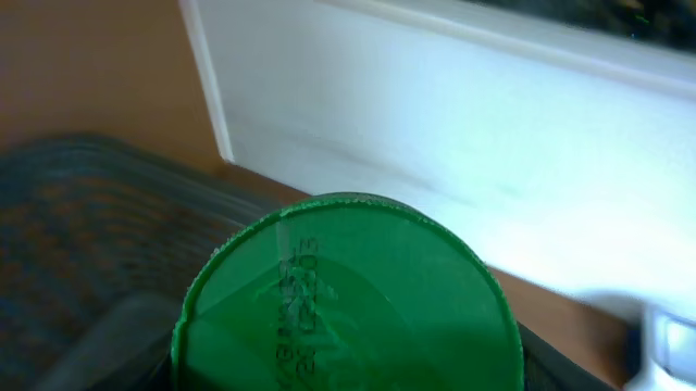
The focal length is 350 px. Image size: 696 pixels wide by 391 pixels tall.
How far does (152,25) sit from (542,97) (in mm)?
552

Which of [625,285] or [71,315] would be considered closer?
[71,315]

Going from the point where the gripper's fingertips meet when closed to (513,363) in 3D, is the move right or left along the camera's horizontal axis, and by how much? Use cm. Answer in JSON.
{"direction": "right", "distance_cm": 3.2}

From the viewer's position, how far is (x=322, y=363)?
6.4 centimetres

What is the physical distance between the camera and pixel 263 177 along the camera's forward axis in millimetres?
742

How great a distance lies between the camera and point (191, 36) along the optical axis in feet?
1.92

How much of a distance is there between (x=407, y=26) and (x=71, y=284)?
0.51m

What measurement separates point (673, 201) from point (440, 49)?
35.2 cm

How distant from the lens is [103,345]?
1.446ft

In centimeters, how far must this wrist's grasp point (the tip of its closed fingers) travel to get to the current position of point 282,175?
65.3

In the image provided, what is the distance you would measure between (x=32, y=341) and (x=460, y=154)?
573mm

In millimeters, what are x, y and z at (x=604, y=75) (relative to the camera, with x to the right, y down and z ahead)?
(285, -135, 391)

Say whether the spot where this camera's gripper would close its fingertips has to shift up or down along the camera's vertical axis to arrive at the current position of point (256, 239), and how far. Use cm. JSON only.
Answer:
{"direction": "up", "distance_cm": 2.6}

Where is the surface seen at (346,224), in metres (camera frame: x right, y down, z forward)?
(-0.001, 0.005, 0.067)

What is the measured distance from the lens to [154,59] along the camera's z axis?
53.8 cm

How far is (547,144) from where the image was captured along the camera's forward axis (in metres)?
0.47

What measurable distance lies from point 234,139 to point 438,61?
44.1 cm

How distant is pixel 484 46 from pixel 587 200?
0.26 m

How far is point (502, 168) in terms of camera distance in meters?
0.51

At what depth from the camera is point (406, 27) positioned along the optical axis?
1.483ft

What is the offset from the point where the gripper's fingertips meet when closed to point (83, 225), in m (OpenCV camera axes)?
(-0.298, -0.001, 0.298)

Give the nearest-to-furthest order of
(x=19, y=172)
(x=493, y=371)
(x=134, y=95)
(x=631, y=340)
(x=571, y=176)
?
(x=493, y=371), (x=19, y=172), (x=571, y=176), (x=134, y=95), (x=631, y=340)

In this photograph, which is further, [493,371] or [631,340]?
[631,340]

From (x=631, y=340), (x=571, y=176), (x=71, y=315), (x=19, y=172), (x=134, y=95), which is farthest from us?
(x=631, y=340)

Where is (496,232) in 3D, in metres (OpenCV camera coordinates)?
(0.248, 0.062, 0.593)

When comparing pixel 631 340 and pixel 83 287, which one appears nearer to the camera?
pixel 83 287

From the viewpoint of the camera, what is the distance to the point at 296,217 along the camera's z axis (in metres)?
0.07
